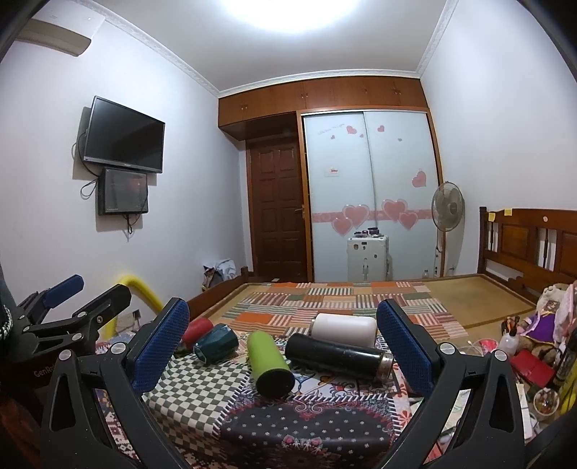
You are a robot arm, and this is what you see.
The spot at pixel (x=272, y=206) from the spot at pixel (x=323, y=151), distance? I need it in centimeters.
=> approximately 113.0cm
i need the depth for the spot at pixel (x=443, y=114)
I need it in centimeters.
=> approximately 152.9cm
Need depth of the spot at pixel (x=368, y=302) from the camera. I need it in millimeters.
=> approximately 1129mm
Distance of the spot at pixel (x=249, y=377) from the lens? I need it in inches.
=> approximately 14.5in
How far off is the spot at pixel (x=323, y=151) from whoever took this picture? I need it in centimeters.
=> approximately 226.7cm
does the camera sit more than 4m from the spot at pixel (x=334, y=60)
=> no
